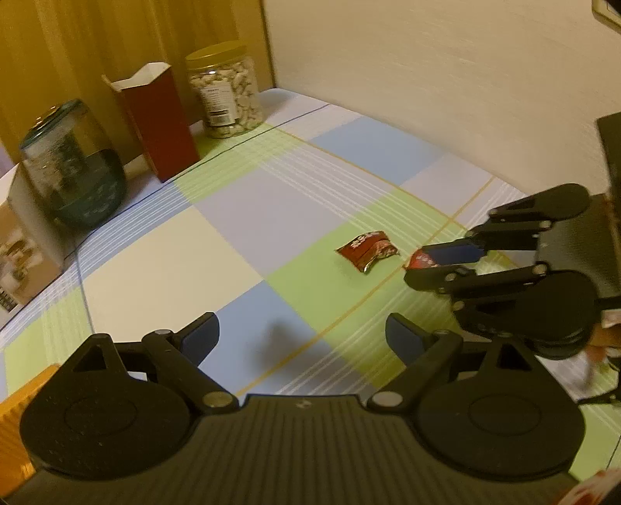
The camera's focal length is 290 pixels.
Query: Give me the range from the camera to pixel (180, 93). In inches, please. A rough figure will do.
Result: 16 inches
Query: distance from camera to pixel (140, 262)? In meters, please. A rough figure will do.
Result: 0.27 meters
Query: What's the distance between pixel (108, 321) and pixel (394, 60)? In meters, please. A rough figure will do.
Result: 0.46 meters
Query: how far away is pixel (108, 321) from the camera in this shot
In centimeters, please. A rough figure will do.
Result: 23 centimeters
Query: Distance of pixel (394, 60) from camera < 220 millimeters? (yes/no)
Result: no
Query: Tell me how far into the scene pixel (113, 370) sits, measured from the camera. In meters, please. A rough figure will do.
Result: 0.06 meters
